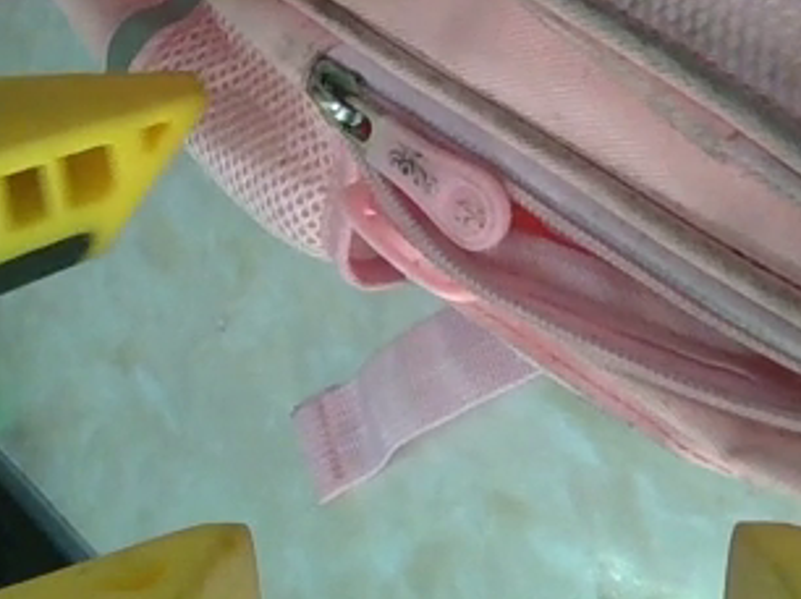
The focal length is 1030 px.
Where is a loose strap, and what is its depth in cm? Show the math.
Location: (409, 398)
Opposite edges: (378, 352), (428, 432)
Span in pixels = √((428 - 378)² + (432 - 352)²) = 94 px
Physical span ≈ 2.5 cm
Distance = focal length × physical span / span in pixels = 1030 × 2.5 / 94 = 27.4 cm
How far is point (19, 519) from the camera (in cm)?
35.5
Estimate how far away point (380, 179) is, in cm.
18.5
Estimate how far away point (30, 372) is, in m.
0.368
